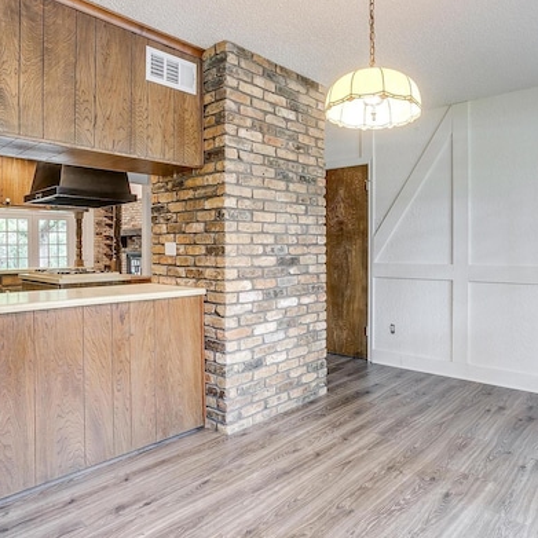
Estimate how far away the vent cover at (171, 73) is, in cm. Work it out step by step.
Edges: (145, 62), (197, 78)
Real size ≈ 33.7 cm
Apparent size = √((197 − 145)² + (78 − 62)²) = 54 px
Focal length ≈ 430 px
Distance = focal length × real size ÷ apparent size = 430 × 33.7 ÷ 54 = 268.4 cm
